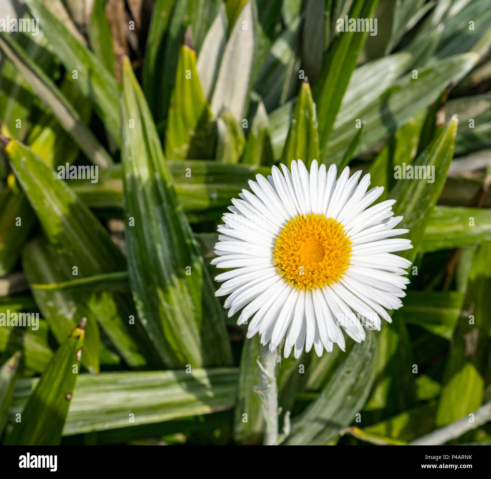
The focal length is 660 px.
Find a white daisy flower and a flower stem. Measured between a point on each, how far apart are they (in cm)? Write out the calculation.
White daisy flower: pixel (310, 258), depth ≈ 13.5 cm
Flower stem: pixel (269, 395), depth ≈ 14.2 cm
Offset across the image ≈ 3.1 cm
Depth offset = 14.2 - 13.5 = 0.7 cm
Total distance = √(offset across the image² + depth offset²) = √(3.1² + 0.7²) = 3.2 cm
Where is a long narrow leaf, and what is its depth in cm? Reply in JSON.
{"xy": [165, 250], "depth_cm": 17.2}
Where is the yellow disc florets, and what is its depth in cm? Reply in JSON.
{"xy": [312, 251], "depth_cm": 13.4}
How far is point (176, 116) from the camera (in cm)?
19.3
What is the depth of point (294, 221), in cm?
14.2
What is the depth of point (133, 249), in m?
0.171
